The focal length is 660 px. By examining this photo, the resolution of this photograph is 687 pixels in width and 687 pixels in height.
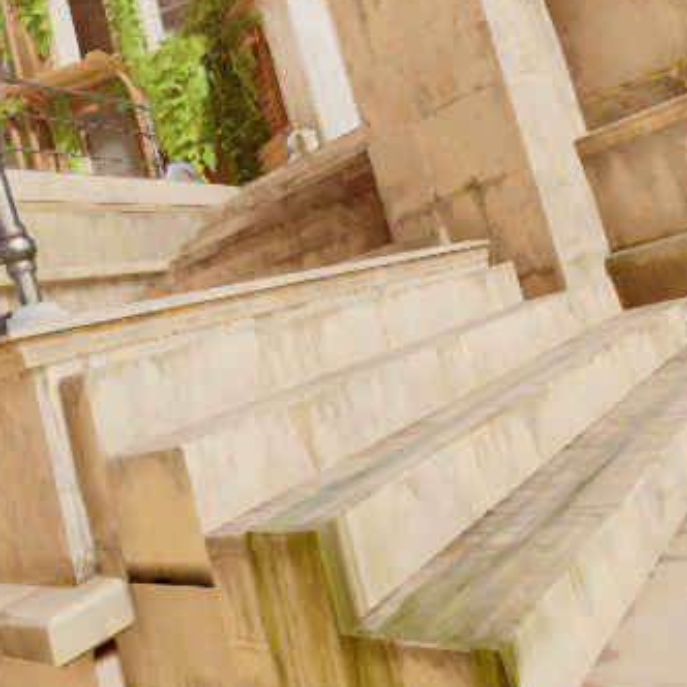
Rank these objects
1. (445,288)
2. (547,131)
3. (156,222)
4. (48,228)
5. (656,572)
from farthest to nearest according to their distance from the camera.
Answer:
(156,222) > (48,228) > (547,131) > (445,288) > (656,572)

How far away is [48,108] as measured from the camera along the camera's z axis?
51.0 feet

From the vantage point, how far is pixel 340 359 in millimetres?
2420

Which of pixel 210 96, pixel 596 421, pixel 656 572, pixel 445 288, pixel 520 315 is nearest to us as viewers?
pixel 656 572

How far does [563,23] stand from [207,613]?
3.39 meters

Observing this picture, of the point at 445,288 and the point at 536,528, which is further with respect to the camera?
the point at 445,288

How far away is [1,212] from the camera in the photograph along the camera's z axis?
2130 millimetres

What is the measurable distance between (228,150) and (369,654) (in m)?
13.9

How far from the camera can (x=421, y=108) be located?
11.5ft

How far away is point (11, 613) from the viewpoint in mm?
1927

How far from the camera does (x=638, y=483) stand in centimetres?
153

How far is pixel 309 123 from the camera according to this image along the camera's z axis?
1186 cm

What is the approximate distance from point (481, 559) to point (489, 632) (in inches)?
11.3

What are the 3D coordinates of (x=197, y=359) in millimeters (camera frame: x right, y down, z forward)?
(-403, 25, 2047)

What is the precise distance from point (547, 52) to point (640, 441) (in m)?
2.45

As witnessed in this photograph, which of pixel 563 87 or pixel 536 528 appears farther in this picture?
pixel 563 87

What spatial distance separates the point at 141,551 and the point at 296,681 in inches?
20.9

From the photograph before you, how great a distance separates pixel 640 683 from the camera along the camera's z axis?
45.5 inches

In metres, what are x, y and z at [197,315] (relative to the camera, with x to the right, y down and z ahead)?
(-0.44, -0.11, 2.21)

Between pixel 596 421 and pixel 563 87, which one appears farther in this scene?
pixel 563 87

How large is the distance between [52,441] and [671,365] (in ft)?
7.16

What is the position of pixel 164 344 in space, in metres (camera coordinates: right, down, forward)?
(-0.52, -0.02, 2.15)

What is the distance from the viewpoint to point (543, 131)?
3.13m
